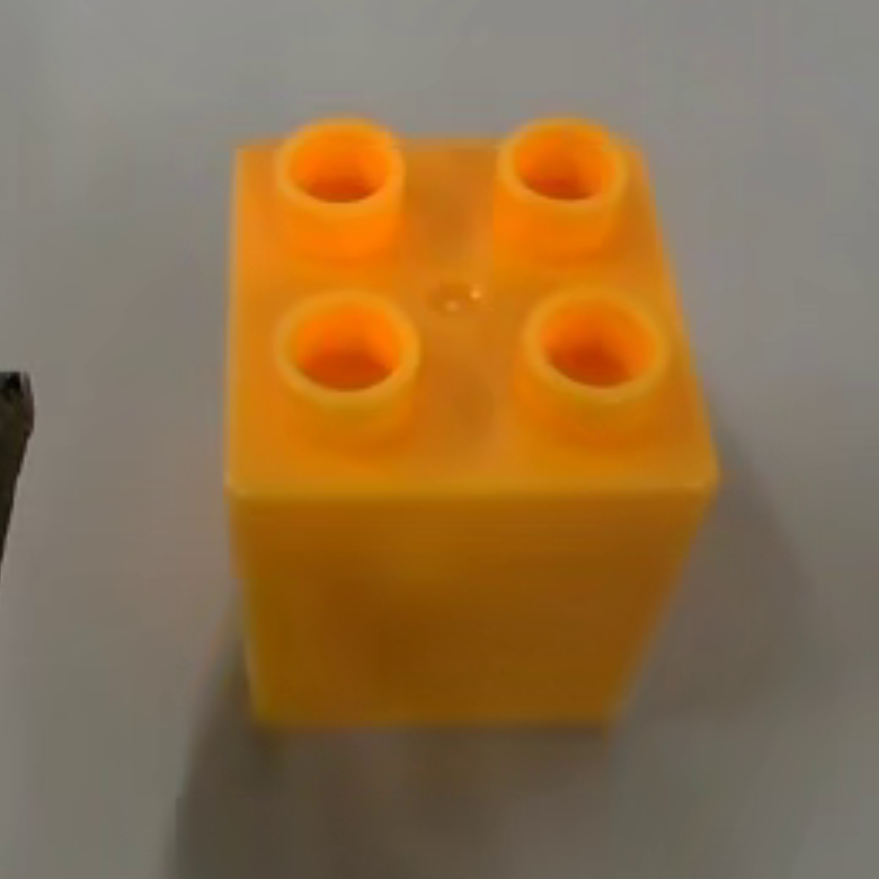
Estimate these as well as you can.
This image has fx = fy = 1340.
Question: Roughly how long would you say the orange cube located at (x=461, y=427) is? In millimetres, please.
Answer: 50

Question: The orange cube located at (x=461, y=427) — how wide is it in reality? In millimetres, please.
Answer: 33

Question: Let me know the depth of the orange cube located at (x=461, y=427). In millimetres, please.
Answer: 93

